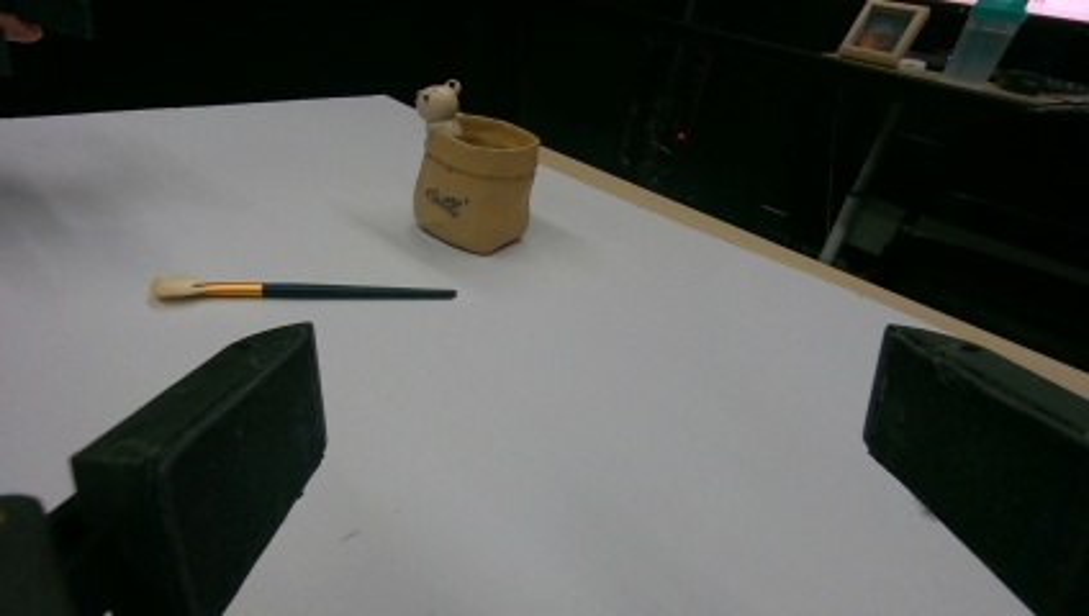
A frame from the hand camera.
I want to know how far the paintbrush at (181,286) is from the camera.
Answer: 29.9 centimeters.
